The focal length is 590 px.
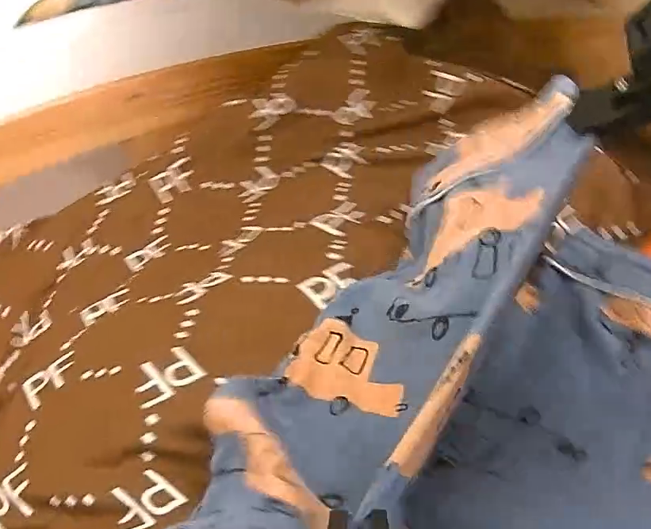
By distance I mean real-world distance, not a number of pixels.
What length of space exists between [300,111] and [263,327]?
23.7 centimetres

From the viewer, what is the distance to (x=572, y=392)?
0.816 feet

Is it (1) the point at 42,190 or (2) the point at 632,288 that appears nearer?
(2) the point at 632,288

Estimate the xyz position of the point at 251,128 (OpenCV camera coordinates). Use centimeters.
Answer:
(-6.0, -11.3, 47.1)

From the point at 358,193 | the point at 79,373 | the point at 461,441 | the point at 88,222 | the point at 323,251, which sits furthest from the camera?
the point at 88,222

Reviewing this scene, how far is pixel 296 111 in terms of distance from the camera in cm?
47.1

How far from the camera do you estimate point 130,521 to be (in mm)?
213

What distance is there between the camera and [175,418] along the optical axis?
0.810 feet

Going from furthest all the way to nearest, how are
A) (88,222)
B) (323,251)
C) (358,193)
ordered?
(88,222) > (358,193) > (323,251)

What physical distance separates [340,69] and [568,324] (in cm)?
28.9

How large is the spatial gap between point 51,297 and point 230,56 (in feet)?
0.98

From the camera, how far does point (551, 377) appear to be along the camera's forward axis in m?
0.26

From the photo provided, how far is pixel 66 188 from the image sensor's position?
487 millimetres

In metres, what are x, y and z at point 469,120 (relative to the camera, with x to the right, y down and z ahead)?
(0.100, -0.106, 0.406)

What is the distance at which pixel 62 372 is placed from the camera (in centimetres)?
28.2

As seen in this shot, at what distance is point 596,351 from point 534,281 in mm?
59

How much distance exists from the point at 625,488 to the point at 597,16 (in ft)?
1.62

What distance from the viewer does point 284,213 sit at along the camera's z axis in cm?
40.4

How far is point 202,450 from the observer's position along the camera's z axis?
0.784 feet

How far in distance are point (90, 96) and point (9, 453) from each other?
1.134ft

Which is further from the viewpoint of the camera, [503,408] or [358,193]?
[358,193]

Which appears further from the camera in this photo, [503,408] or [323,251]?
[323,251]

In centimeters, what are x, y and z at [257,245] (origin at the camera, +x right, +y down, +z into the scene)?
(-4.2, -1.2, 36.6)
